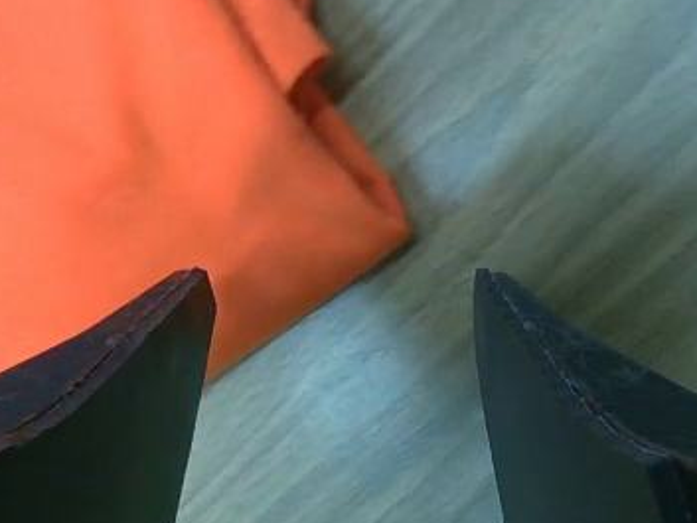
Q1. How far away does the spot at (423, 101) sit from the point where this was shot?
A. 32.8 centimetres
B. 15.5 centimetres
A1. B

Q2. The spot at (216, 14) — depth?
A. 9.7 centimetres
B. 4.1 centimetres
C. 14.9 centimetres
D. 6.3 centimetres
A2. C

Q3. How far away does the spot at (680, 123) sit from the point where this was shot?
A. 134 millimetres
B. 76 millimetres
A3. A

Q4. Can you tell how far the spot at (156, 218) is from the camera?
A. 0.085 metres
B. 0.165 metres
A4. B

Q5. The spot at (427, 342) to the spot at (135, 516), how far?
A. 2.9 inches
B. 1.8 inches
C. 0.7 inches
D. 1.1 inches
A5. A

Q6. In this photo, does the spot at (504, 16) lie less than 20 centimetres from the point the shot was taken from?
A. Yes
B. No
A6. A

